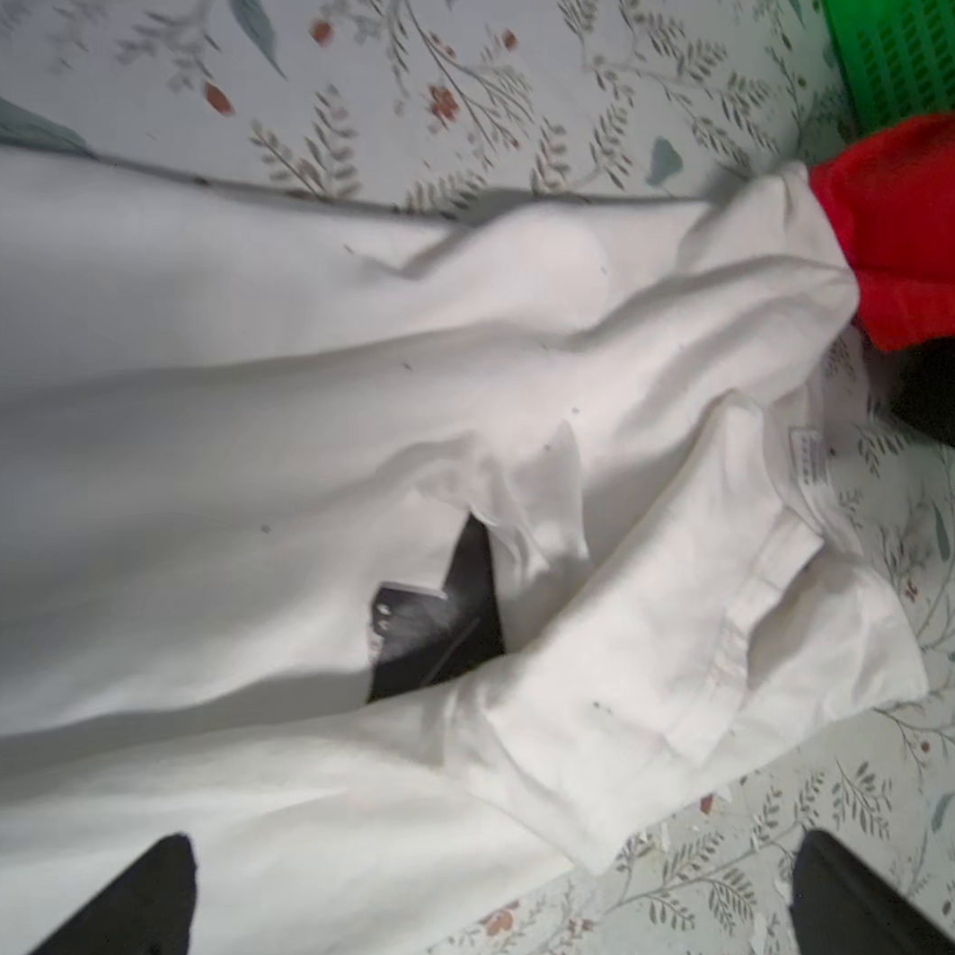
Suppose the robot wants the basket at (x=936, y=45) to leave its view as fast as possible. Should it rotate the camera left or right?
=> left
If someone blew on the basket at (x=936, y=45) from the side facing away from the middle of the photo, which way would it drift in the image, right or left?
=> left
